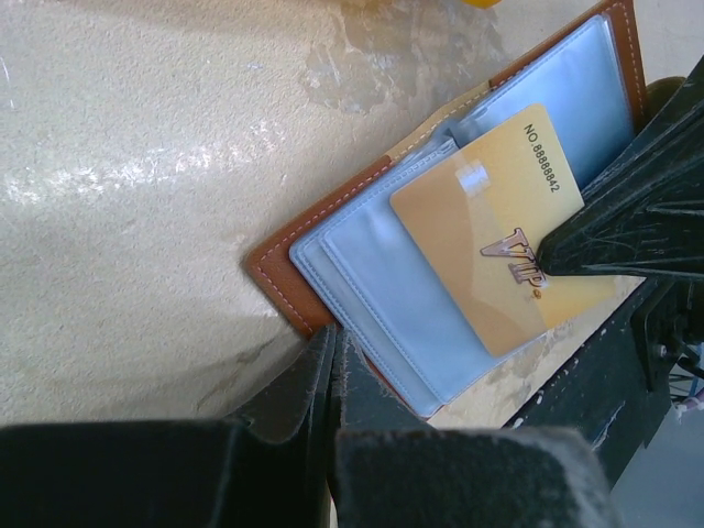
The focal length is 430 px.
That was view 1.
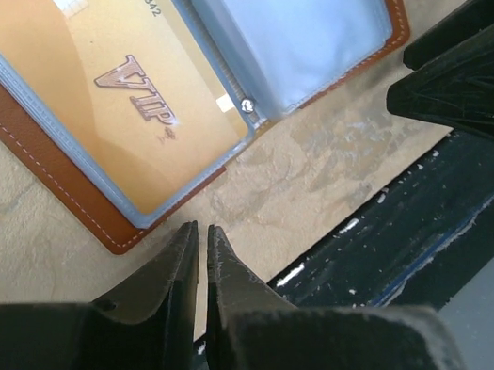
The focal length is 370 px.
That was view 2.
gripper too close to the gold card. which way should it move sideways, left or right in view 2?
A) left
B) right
B
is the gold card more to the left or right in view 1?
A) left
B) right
B
